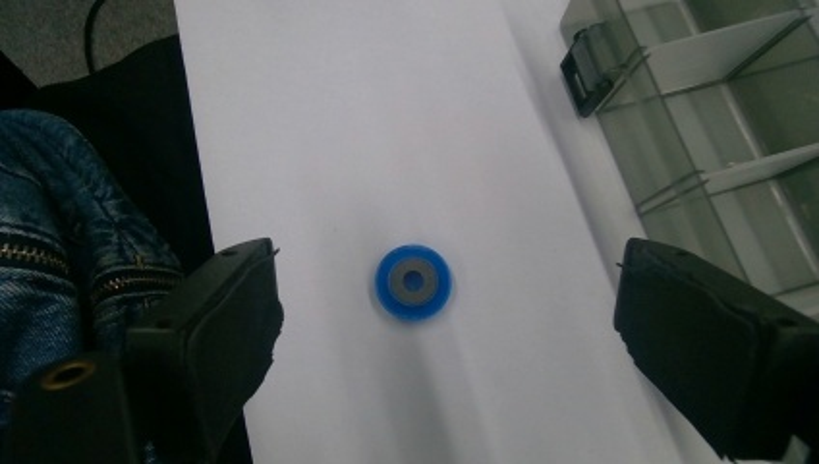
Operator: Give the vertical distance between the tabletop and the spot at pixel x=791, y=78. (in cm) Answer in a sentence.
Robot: Measured up from the tabletop, the spot at pixel x=791, y=78 is at 2.7cm.
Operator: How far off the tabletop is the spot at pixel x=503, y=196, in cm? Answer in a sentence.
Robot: Relative to the tabletop, the height of the spot at pixel x=503, y=196 is 0.0cm.
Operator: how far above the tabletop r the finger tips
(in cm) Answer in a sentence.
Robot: The fingertips are 5.8cm off the tabletop.
